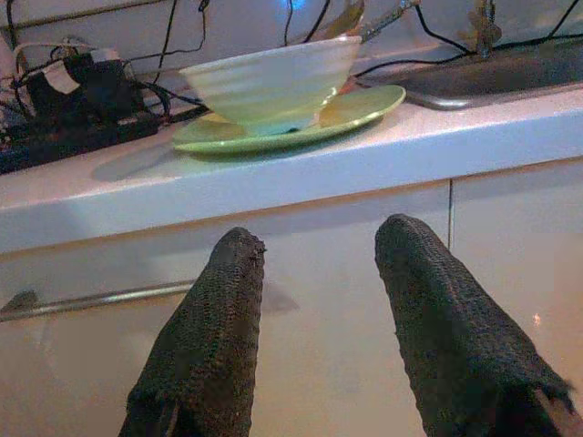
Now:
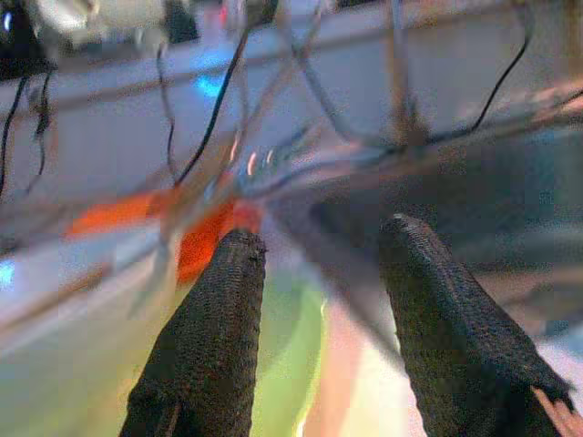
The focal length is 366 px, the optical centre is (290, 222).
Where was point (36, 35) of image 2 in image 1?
out of view
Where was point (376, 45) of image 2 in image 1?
out of view
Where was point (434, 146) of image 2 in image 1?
[505, 53]
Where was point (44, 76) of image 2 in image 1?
out of view
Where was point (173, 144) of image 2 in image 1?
[289, 28]
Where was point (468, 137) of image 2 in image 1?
[538, 47]
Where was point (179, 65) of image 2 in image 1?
out of view
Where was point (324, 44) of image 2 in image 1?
out of view
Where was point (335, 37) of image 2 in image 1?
out of view
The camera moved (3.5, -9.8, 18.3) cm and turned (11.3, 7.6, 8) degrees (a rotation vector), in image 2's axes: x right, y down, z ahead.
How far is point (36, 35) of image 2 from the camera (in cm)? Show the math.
Match in image 1: out of view, so can't triangulate
Depth by eye ≈ 47.9 cm
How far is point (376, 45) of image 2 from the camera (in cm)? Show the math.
Match in image 1: out of view, so can't triangulate
Depth by eye ≈ 53.9 cm
